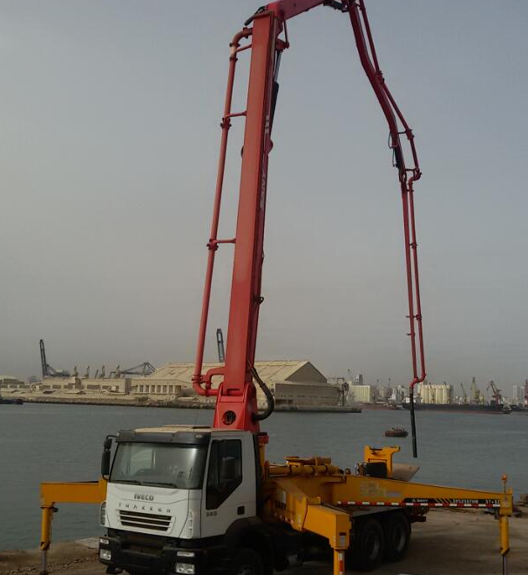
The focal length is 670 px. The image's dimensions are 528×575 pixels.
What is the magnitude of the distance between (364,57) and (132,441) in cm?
962

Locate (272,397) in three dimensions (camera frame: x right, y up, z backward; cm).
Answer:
(12, -162, -985)

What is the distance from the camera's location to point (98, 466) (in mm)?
34796

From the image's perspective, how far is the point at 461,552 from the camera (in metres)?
12.6

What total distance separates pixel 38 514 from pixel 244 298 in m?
14.8

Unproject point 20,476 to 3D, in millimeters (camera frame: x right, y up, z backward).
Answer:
(-11360, -8840, -31136)

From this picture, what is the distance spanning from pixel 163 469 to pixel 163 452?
0.21 meters

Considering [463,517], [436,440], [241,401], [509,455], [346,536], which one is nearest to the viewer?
[346,536]

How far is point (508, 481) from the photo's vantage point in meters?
38.0

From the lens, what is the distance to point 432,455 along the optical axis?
5336 centimetres

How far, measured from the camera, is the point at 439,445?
66171 mm

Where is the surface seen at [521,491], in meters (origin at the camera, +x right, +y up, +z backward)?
(12.49, -9.91, -32.43)

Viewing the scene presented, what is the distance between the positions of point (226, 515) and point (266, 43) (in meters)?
7.61

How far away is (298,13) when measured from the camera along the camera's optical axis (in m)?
12.1

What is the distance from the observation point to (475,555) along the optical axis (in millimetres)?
12390

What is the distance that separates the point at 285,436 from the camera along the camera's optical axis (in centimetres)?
6870

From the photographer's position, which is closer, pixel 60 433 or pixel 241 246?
pixel 241 246

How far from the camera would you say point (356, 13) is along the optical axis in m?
13.6

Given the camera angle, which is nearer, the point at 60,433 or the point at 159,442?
the point at 159,442

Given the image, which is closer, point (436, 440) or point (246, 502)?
point (246, 502)

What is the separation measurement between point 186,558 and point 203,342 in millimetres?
3981

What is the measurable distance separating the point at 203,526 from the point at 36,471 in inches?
1108

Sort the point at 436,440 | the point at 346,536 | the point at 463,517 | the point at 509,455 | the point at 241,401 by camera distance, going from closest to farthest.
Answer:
the point at 346,536
the point at 241,401
the point at 463,517
the point at 509,455
the point at 436,440
